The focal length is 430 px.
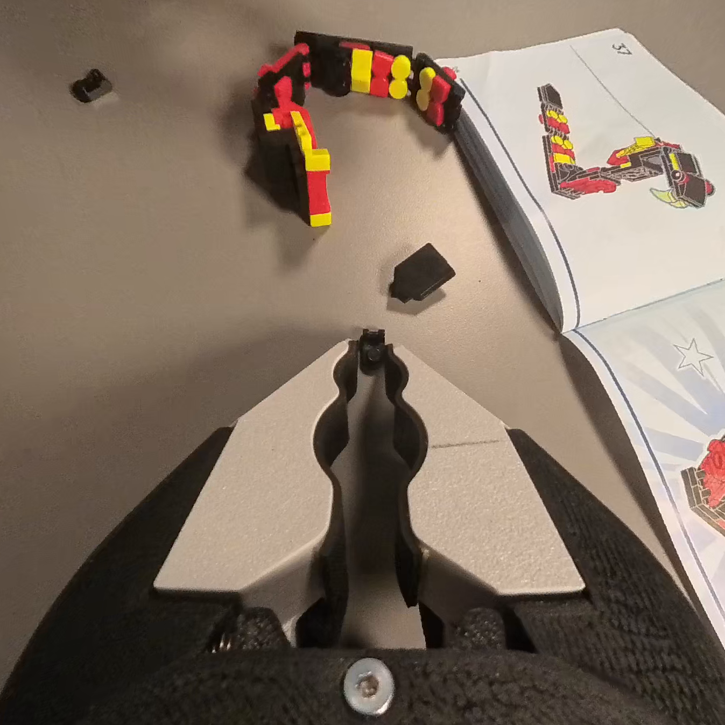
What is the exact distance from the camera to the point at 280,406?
10.3cm

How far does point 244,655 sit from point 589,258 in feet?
0.53

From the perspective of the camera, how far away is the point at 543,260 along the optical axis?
0.518ft

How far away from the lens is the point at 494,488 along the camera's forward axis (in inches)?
3.11

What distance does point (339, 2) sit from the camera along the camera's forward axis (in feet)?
0.71

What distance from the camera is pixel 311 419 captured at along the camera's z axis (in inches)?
3.86

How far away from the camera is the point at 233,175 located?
0.589 feet

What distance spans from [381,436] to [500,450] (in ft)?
0.20

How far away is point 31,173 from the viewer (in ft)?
0.58

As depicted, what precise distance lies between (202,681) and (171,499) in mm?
36

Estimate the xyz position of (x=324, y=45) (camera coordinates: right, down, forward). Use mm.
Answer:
(-15, -125, 182)

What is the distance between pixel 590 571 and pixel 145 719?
6.2 cm

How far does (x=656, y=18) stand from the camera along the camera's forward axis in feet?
0.73

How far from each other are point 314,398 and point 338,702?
6.6 cm

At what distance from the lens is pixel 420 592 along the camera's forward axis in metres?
0.07

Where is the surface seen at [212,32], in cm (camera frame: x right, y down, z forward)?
(-6.7, -14.6, 20.5)

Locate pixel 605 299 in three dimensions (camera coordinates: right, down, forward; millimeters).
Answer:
(89, -22, 158)
